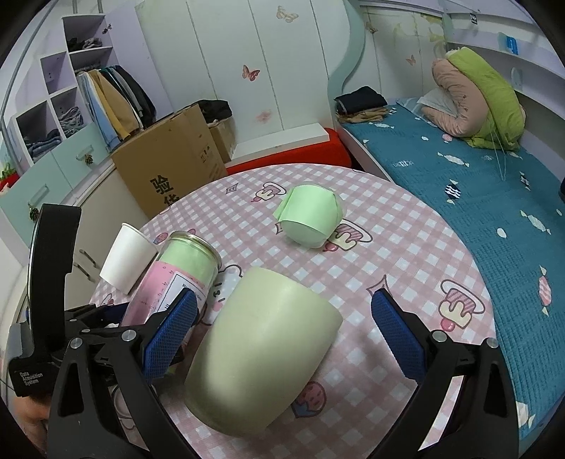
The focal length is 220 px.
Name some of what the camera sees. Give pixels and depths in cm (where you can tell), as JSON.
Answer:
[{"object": "round table", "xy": [406, 247], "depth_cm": 20.0}, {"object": "pale green cup", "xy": [261, 350], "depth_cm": 10.2}, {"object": "blue cover", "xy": [477, 198]}, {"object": "red seat", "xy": [300, 155], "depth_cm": 123.5}]

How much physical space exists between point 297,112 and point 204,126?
28.00 inches

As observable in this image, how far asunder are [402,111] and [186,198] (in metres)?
1.545

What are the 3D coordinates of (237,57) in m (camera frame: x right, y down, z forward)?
(-0.299, -1.142, 1.086)

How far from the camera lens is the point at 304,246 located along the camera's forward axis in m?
0.239

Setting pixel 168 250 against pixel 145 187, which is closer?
pixel 168 250

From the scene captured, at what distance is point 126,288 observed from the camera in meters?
0.240

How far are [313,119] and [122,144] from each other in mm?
1277

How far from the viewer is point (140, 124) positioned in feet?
3.342

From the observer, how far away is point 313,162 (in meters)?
1.266

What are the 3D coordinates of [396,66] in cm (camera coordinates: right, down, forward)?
(83.9, -120.1, 110.6)

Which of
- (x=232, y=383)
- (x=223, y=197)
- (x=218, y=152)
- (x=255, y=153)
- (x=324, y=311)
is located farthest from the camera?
(x=255, y=153)

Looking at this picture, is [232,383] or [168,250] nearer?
[232,383]

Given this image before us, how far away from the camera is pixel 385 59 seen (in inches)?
42.52

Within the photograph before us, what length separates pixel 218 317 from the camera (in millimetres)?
129

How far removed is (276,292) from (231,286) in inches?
4.85

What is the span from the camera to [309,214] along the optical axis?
0.202 meters

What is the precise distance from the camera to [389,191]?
266mm
